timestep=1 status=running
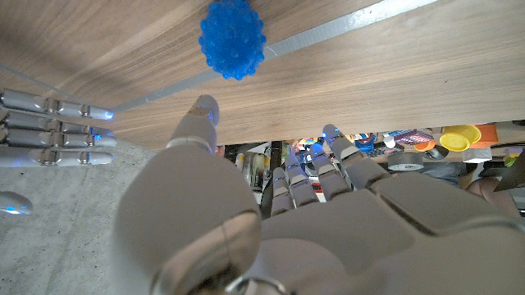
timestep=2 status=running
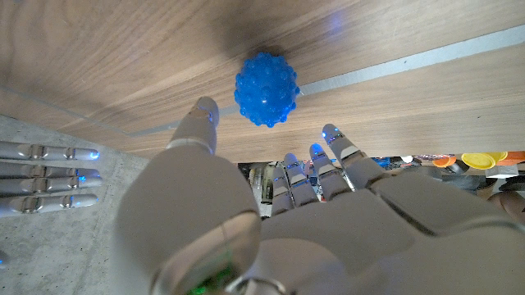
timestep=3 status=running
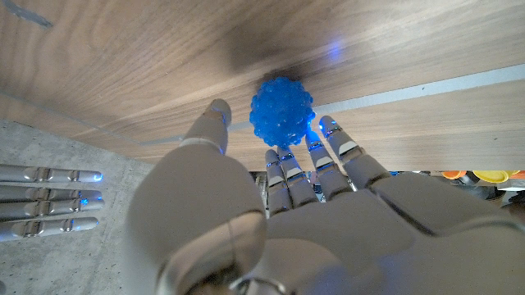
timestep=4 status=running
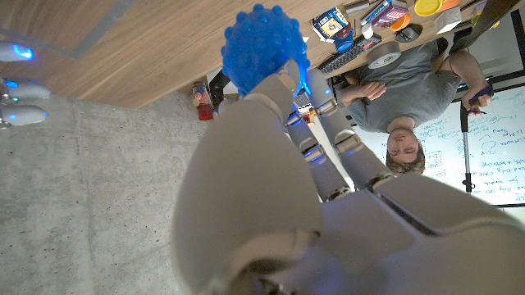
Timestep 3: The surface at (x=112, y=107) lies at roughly 31.3 centimeters from the camera.
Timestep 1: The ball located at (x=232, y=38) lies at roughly 16.3 centimeters from the camera.
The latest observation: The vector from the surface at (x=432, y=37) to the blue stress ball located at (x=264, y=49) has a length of 140.7 centimeters.
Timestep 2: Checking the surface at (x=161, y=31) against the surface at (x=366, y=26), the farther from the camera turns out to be the surface at (x=161, y=31).
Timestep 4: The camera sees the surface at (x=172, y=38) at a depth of 44.1 centimeters.
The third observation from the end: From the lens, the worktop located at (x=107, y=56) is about 22.2 centimeters away.
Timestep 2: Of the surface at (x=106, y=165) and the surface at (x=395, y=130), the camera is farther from the surface at (x=106, y=165).
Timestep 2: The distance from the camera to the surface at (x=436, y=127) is 28.1 centimeters.
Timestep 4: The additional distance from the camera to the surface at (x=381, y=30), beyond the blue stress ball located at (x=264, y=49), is 70.9 centimeters.
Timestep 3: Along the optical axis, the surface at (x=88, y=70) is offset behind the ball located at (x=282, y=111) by 6.2 centimeters.
